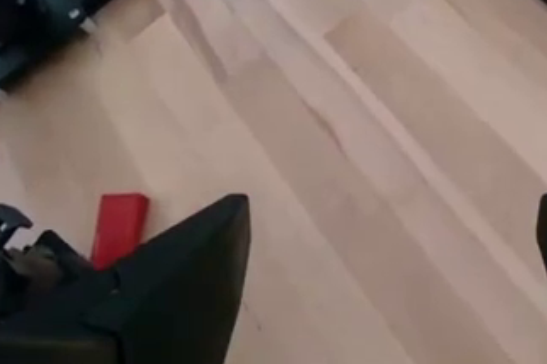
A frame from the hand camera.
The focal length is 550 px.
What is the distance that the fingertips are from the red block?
roughly 369 mm
